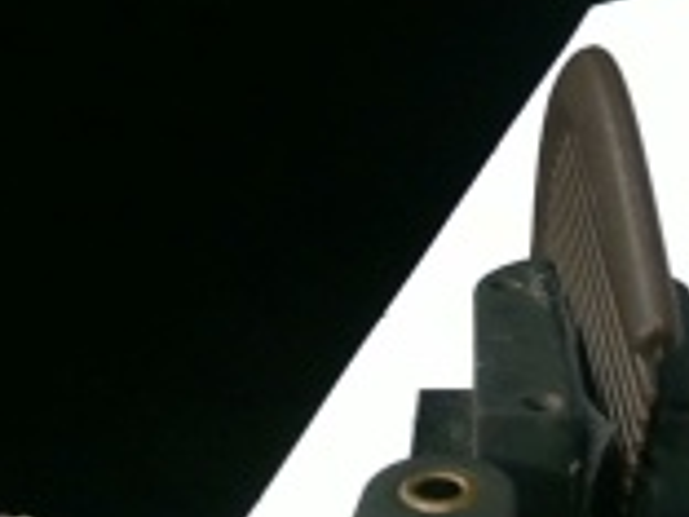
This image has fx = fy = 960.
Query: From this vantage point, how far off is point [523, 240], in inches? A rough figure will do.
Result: 19 inches
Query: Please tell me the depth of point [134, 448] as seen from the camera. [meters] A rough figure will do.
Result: 1.24 meters
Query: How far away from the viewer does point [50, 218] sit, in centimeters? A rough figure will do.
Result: 118 centimeters
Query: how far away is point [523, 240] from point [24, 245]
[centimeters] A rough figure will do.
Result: 82 centimeters
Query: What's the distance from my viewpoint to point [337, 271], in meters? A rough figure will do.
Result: 1.34 meters
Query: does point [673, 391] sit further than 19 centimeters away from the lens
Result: no
